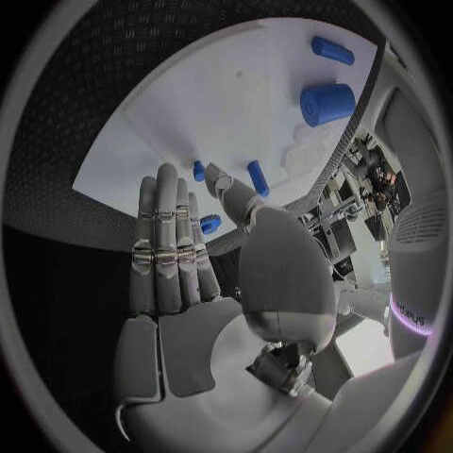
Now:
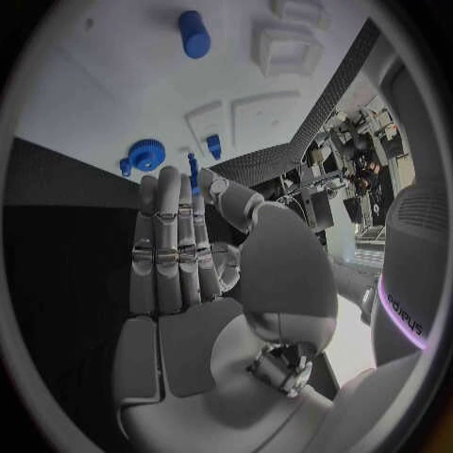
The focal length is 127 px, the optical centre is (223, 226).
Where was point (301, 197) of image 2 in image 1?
[322, 229]
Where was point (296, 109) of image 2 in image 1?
[310, 176]
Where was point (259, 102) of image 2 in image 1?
[284, 182]
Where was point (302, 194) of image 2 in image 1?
[322, 226]
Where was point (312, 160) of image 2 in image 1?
[329, 190]
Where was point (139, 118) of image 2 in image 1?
[210, 202]
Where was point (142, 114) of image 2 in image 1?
[213, 201]
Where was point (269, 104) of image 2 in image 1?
[291, 181]
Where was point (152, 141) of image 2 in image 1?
[214, 214]
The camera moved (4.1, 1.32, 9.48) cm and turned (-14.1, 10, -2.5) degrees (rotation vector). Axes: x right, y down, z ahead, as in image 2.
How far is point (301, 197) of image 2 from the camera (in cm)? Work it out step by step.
Same point in image 1: (322, 229)
Lens distortion: too large to triangulate
Depth by eye ≈ 109.9 cm
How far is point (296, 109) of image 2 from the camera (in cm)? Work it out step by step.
Same point in image 1: (310, 176)
Lens distortion: too large to triangulate
Depth by eye ≈ 16.7 cm
